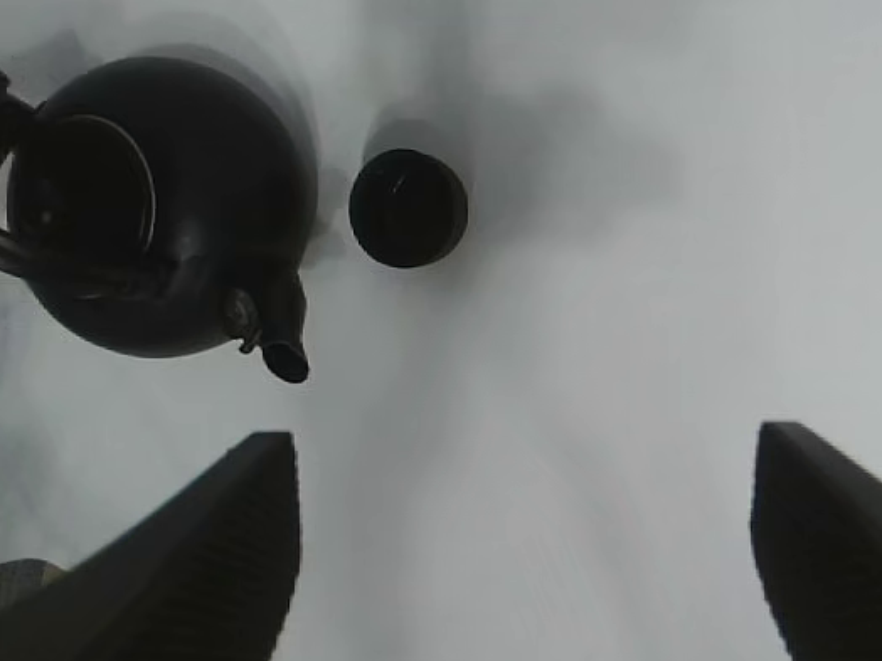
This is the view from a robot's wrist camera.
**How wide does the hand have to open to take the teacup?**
That'd be about 0.054 metres.

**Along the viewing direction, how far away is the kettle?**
It's about 0.339 metres away.

